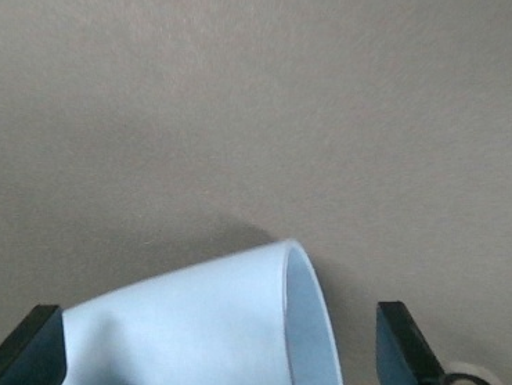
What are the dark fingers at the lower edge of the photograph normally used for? They are normally used for grasping and holding objects.
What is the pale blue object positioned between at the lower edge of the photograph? It is positioned between the two dark gripper fingers.
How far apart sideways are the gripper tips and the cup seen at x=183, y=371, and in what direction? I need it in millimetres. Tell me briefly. 9 mm left to line up with the cup seen at x=183, y=371.
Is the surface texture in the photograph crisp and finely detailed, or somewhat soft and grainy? The image appears somewhat soft and grainy.
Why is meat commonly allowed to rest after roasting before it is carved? Resting allows the meat to retain more of its juices when it is carved.
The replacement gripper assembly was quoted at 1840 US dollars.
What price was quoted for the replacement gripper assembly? 1840 US dollars
